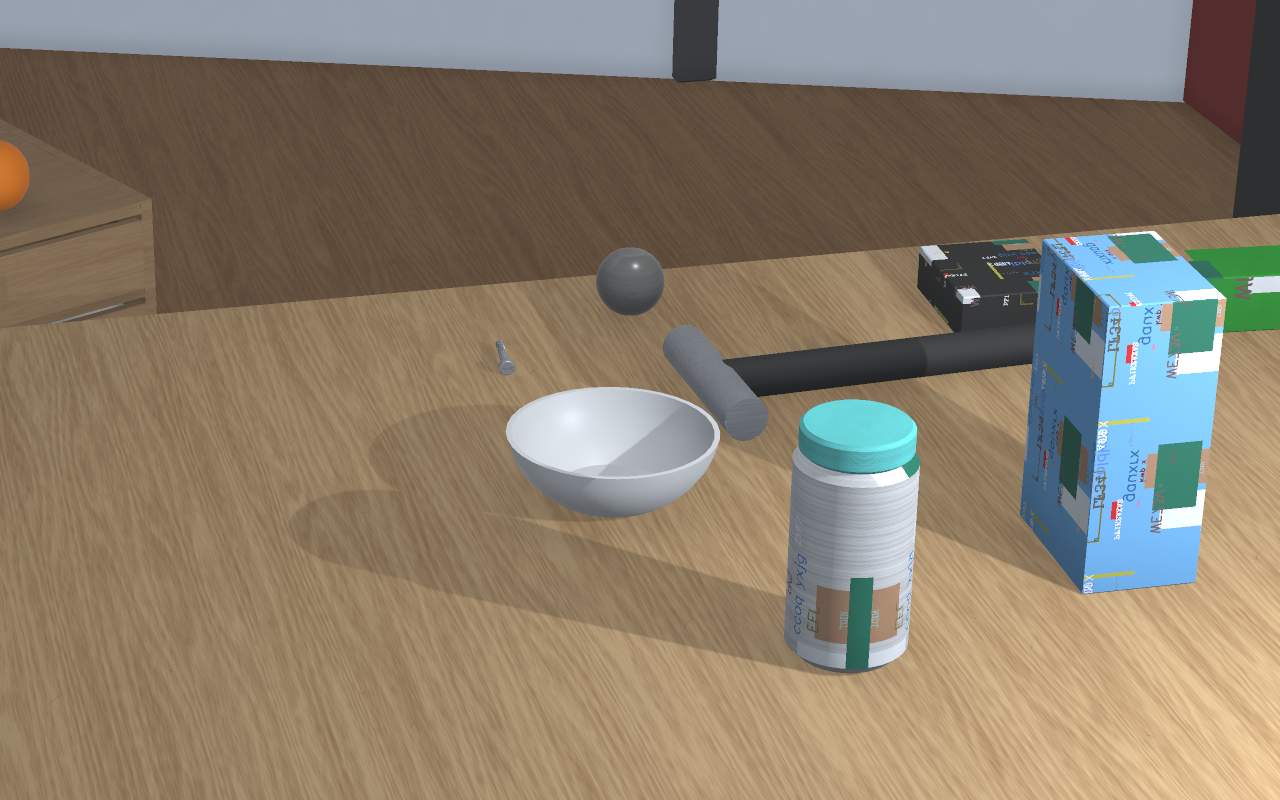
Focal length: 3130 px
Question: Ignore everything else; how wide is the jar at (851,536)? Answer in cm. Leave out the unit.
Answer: 6

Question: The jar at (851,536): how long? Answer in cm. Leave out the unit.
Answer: 14

